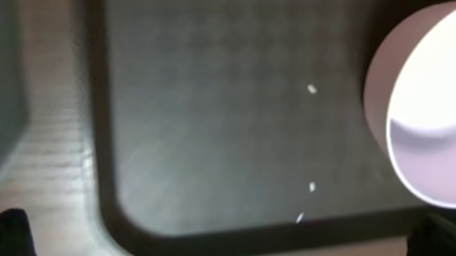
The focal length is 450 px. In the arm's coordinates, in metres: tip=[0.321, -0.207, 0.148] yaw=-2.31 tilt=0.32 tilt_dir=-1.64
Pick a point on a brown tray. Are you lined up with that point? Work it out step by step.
Brown tray: pixel (236, 22)
Going straight down, the gripper lands at: (148, 68)
Offset right in the picture ≈ 0.047 m
Offset up in the picture ≈ 0.023 m
Picture right, in the arm's axes = (cos(yaw), sin(yaw)) = (cos(-2.31), sin(-2.31)) = (-0.674, -0.739)
Picture up, in the arm's axes = (-sin(yaw), cos(yaw)) = (0.739, -0.674)
Move = offset right · picture right + offset up · picture up = 0.047 · (-0.674, -0.739) + 0.023 · (0.739, -0.674) = (-0.015, -0.050) m
New position = tip + move = (0.321, -0.207) + (-0.015, -0.050) = (0.306, -0.257) m
Length of the move = √((-0.015)² + (-0.050)²) = 0.052 m
Lined up (within 0.02 m)? 0.052 ≥ 0.02, so no
